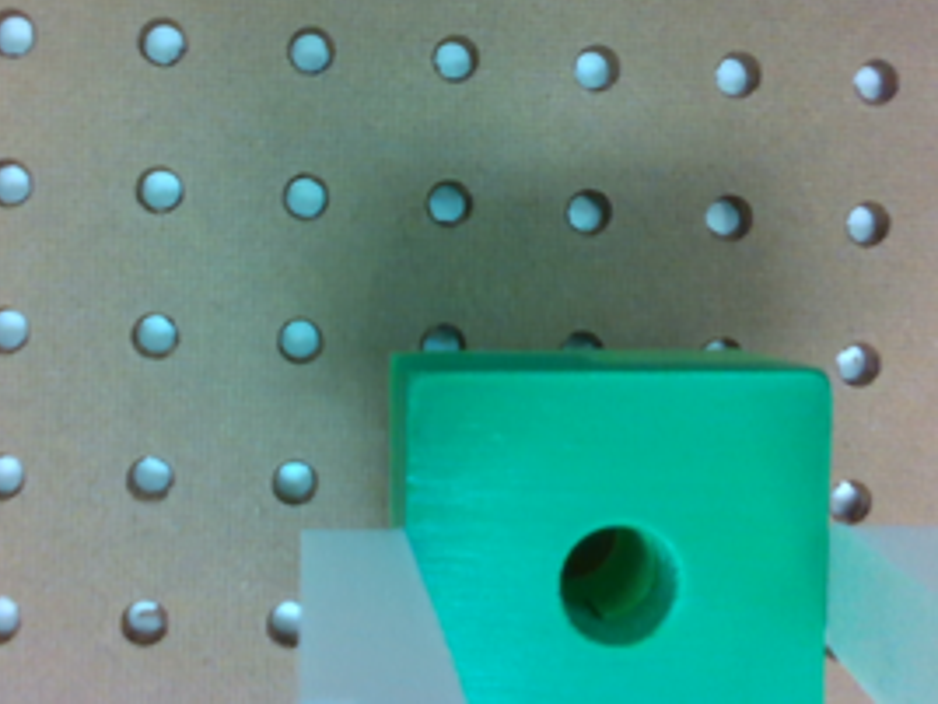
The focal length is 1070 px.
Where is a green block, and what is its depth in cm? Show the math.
Location: (614, 513)
Opposite edges: (404, 527), (827, 527)
Size in the image = 827 - 404 = 423 px
True size ≈ 5.7 cm
Distance from the camera = focal length · true size / size in the image = 1070 · 5.7 / 423 = 14.4 cm
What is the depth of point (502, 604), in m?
0.147
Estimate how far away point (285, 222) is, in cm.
18.9
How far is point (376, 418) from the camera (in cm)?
19.2
